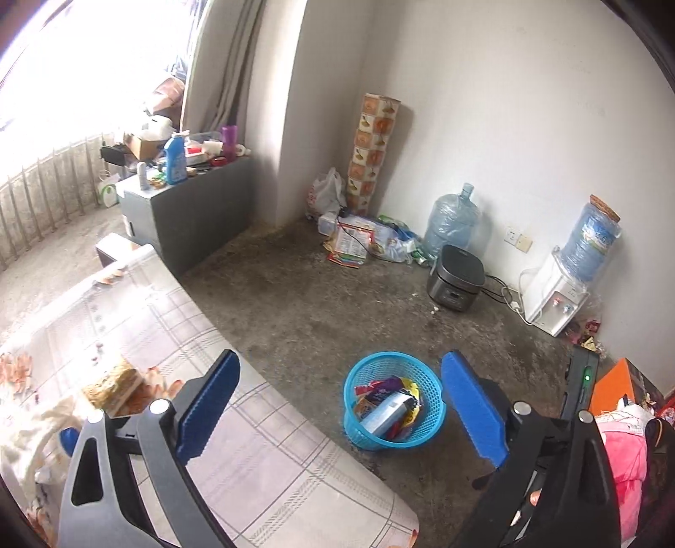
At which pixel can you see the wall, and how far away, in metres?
(415, 154), 1.318 metres

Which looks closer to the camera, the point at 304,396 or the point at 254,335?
the point at 304,396

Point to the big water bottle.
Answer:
[451,223]

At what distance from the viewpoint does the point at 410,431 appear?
571 mm

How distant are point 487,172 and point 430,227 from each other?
471mm

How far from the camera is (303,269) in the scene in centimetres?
115.7

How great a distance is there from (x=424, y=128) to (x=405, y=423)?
1.413 m

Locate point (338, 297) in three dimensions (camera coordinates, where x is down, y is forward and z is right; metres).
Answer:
(0.053, 1.067, 0.004)

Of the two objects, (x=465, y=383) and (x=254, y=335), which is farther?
(x=254, y=335)

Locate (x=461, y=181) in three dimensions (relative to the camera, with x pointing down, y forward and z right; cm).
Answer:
(-57.9, 126.2, 69.2)

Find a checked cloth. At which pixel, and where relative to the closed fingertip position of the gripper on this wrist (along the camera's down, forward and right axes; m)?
(236, 426), offset (0.108, 0.089, -0.101)

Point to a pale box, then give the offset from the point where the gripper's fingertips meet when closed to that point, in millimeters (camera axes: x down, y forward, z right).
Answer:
(386,415), offset (288, 448, 120)

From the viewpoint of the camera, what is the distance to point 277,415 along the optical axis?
0.245 m

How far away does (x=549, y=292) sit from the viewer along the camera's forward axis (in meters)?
1.023

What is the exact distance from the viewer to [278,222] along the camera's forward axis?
1357 mm

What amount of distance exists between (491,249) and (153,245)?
67.95 inches

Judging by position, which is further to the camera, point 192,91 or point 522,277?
point 522,277

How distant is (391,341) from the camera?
0.942 metres

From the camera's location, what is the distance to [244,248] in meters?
1.199

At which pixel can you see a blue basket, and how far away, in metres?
(430, 381), 0.609 metres

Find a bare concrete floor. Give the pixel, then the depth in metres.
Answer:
(295,304), 0.998 metres

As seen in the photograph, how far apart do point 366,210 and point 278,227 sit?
0.553 metres

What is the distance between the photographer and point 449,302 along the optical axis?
1077mm
